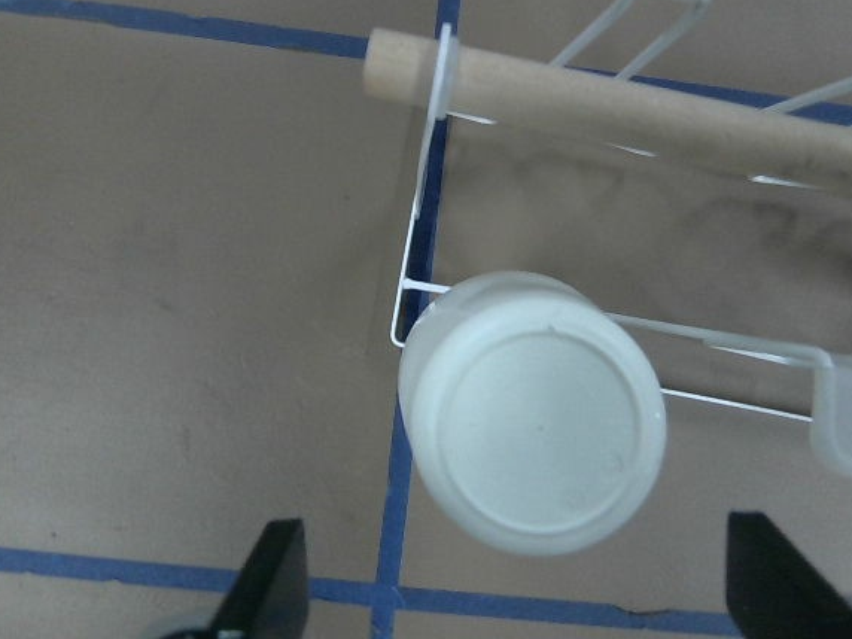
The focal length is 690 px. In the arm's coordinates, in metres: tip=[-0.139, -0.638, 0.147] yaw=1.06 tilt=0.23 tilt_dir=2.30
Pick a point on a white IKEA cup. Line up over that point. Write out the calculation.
White IKEA cup: pixel (535, 411)
Spot straight below the gripper: (511, 530)
Gap right in the picture ~ 0.004 m
Gap up in the picture ~ 0.028 m
Picture right, in the arm's axes = (cos(yaw), sin(yaw)) = (cos(1.06), sin(1.06)) = (0.489, 0.872)
Picture up, in the arm's axes = (-sin(yaw), cos(yaw)) = (-0.872, 0.489)
Move = gap right * picture right + gap up * picture up = 0.004 * (0.489, 0.872) + 0.028 * (-0.872, 0.489) = (-0.022, 0.017) m
Goal = tip + move = (-0.139, -0.638) + (-0.022, 0.017) = (-0.161, -0.621) m
Length of the move = sqrt((-0.022)**2 + 0.017**2) = 0.028 m
Lined up already (within 0.02 m)? 0.028 >= 0.02, so no
